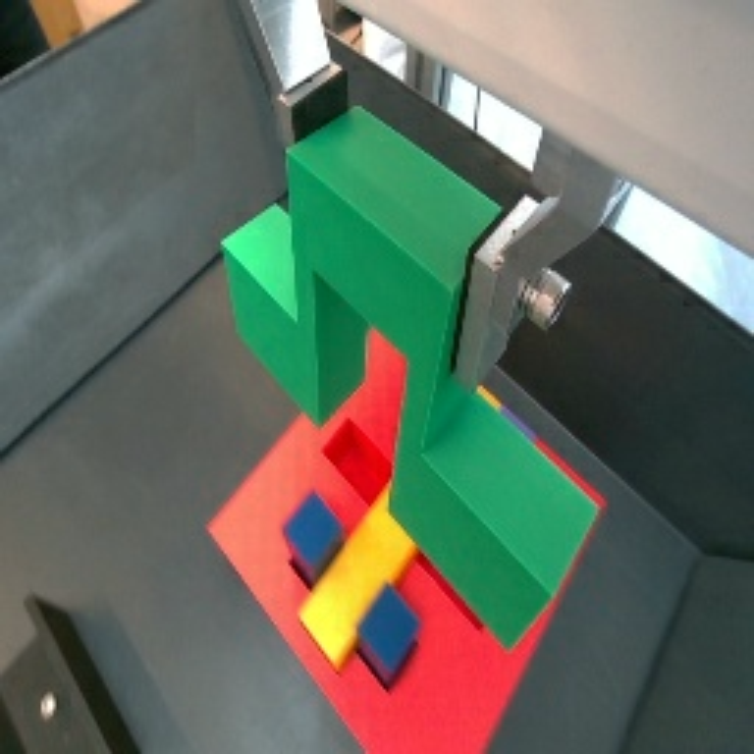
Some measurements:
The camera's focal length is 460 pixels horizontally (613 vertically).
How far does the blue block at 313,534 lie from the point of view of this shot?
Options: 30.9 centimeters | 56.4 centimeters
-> 30.9 centimeters
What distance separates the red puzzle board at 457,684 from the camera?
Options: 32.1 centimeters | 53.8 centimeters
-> 32.1 centimeters
